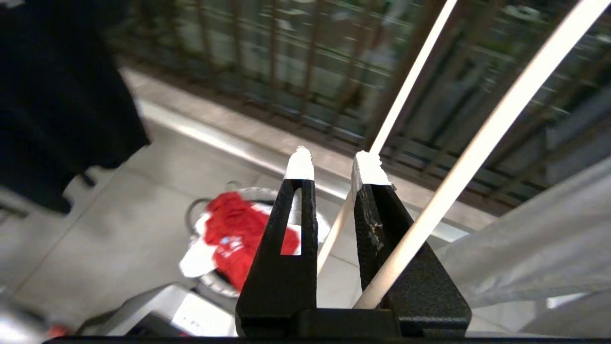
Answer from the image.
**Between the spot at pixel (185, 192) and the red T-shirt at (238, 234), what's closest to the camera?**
red T-shirt at (238, 234)

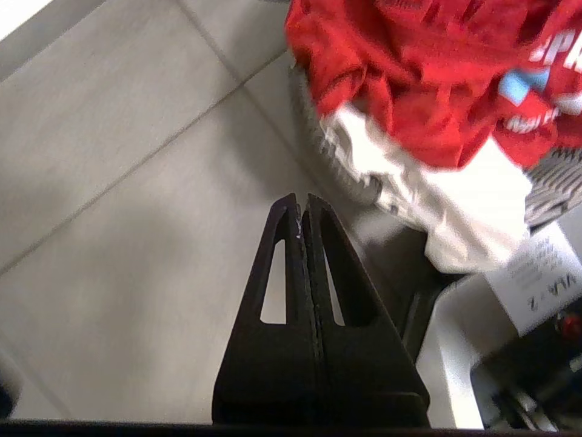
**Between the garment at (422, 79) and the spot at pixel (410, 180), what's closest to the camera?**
garment at (422, 79)

